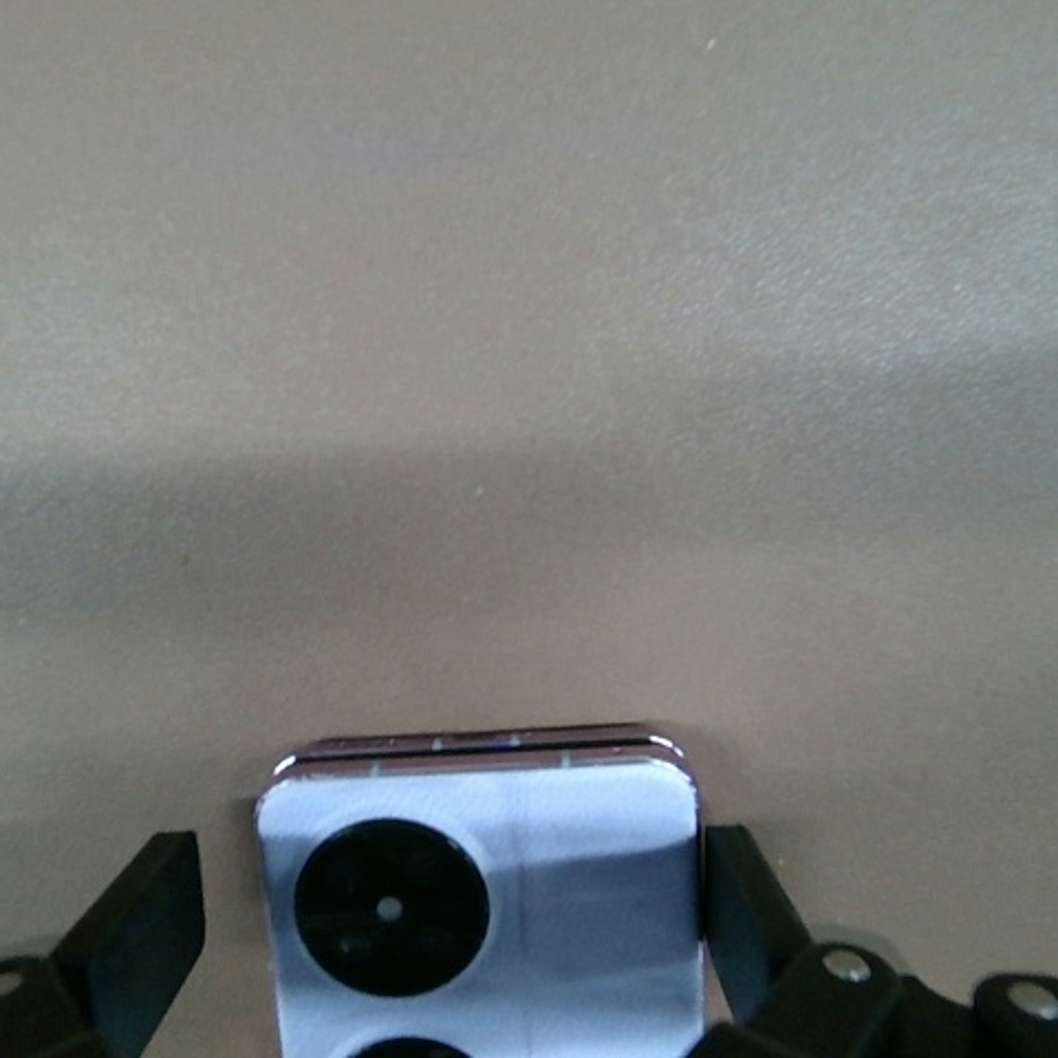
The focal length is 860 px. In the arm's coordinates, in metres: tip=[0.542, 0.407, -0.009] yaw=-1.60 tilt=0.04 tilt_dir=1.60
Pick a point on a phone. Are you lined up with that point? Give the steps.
Phone: at (483, 893)
Where the gripper would land: (453, 842)
Offset right in the picture ~ 0.008 m
Offset up in the picture ~ 0.003 m
Picture right, in the arm's axes = (cos(yaw), sin(yaw)) = (cos(-1.60), sin(-1.60)) = (-0.029, -1.000)
Picture up, in the arm's axes = (-sin(yaw), cos(yaw)) = (1.000, -0.029)
Move = offset right * picture right + offset up * picture up = 0.008 * (-0.029, -1.000) + 0.003 * (1.000, -0.029) = (0.003, -0.008) m
Goal = tip + move = (0.542, 0.407) + (0.003, -0.008) = (0.545, 0.399) m
Distance to move = sqrt(0.003**2 + (-0.008)**2) = 0.009 m
Lined up (within 0.02 m)? 0.009 < 0.02, so yes
